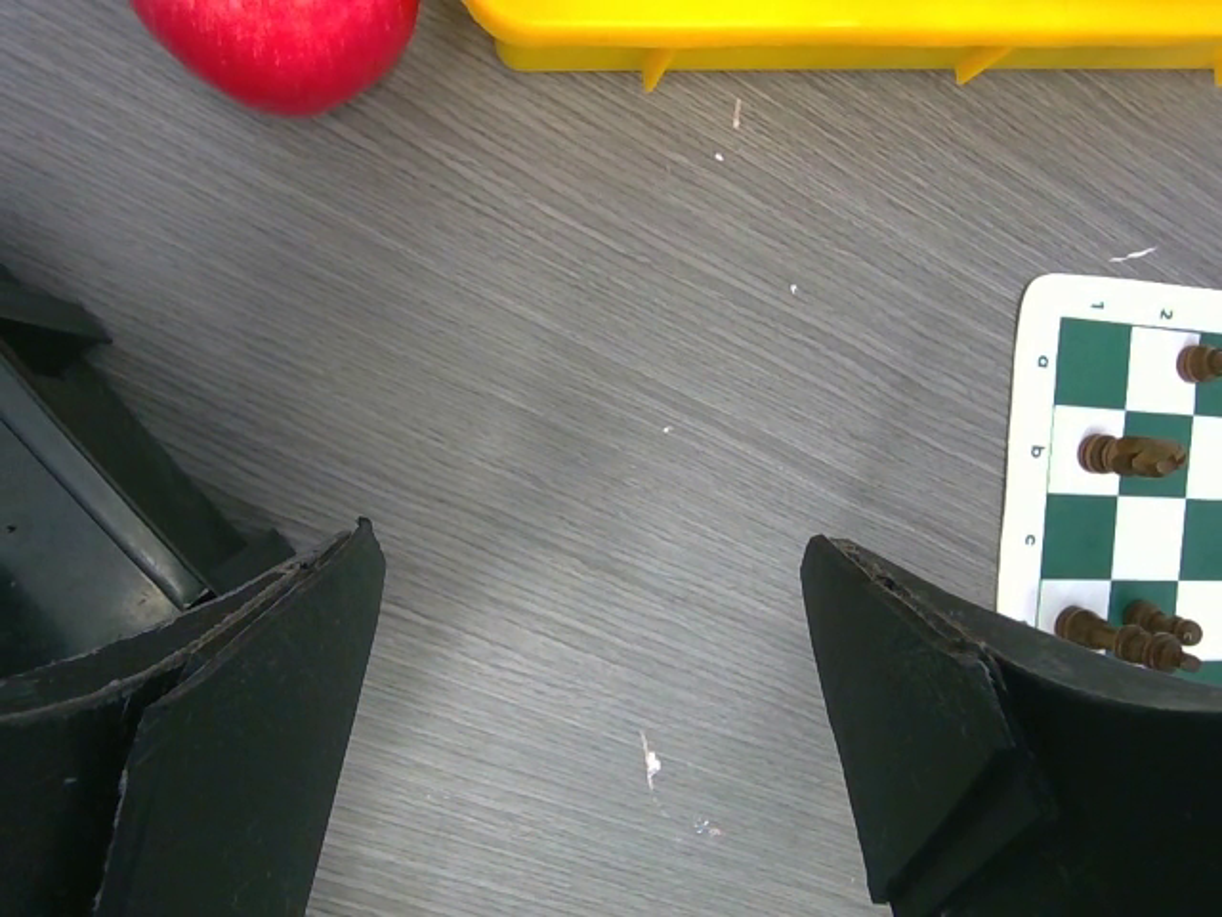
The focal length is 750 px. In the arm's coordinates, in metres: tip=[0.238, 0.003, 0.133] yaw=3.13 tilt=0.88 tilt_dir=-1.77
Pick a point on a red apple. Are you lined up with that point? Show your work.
Red apple: pixel (277, 39)
Where the gripper would land if lowered straight down: (523, 506)
Error right in the picture ≈ -0.069 m
Error up in the picture ≈ 0.123 m
Picture right, in the arm's axes = (cos(yaw), sin(yaw)) = (cos(3.13), sin(3.13)) = (-1.000, 0.012)
Picture up, in the arm's axes = (-sin(yaw), cos(yaw)) = (-0.012, -1.000)
Move = error right · picture right + error up · picture up = -0.069 · (-1.000, 0.012) + 0.123 · (-0.012, -1.000) = (0.068, -0.124) m
New position = tip + move = (0.238, 0.003) + (0.068, -0.124) = (0.306, -0.121) m
Distance to move = √(0.068² + (-0.124)²) = 0.141 m
Lined up (within 0.02 m)? 0.141 ≥ 0.02, so no
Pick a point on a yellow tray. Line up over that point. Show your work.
Yellow tray: pixel (841, 29)
Where the gripper would land if lowered straight down: (523, 506)
Error right in the picture ≈ 0.083 m
Error up in the picture ≈ 0.142 m
Picture right, in the arm's axes = (cos(yaw), sin(yaw)) = (cos(3.13), sin(3.13)) = (-1.000, 0.012)
Picture up, in the arm's axes = (-sin(yaw), cos(yaw)) = (-0.012, -1.000)
Move = error right · picture right + error up · picture up = 0.083 · (-1.000, 0.012) + 0.142 · (-0.012, -1.000) = (-0.085, -0.141) m
New position = tip + move = (0.238, 0.003) + (-0.085, -0.141) = (0.153, -0.138) m
Distance to move = √((-0.085)² + (-0.141)²) = 0.165 m
Already lined up (within 0.02 m)? 0.165 ≥ 0.02, so no
